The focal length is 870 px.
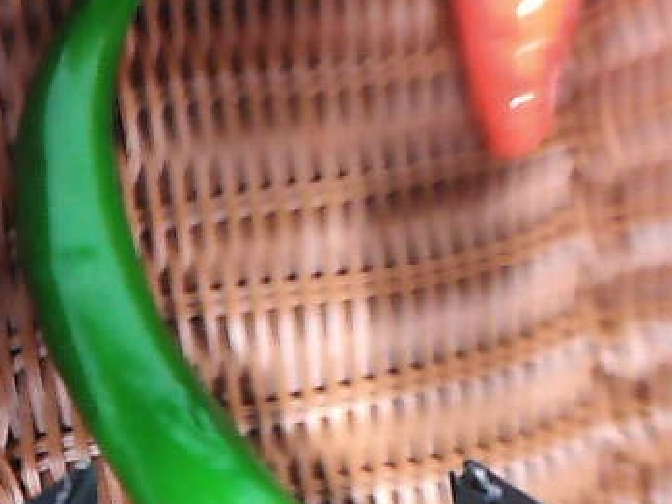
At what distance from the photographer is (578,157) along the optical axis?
210 mm

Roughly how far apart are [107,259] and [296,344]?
0.163 ft

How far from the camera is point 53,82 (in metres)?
0.17

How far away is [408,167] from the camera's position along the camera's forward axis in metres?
0.20

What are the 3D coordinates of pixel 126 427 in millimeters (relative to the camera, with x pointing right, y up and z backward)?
(-38, -32, -156)

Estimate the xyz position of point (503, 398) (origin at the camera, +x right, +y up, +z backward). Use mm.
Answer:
(38, -34, -202)

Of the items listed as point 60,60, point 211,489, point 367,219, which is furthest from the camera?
point 367,219

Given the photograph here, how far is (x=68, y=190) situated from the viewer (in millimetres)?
165

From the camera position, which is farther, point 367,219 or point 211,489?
point 367,219

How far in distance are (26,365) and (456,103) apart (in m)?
0.11

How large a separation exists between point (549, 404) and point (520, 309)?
0.075 ft

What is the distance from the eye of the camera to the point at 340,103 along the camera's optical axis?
0.661ft

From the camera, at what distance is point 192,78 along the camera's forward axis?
19.5 cm

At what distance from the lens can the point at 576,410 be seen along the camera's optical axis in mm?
206

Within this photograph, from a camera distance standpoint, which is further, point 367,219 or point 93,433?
point 367,219

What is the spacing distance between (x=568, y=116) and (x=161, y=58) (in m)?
0.09

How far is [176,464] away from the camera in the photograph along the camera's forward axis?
0.509ft

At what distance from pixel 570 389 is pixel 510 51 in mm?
77

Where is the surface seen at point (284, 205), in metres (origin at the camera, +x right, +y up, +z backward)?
(-0.011, 0.010, -0.196)

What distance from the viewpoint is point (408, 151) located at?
0.667ft

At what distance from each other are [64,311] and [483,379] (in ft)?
0.31

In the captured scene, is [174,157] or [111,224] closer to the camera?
[111,224]

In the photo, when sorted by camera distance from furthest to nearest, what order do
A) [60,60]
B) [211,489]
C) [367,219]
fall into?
[367,219] → [60,60] → [211,489]
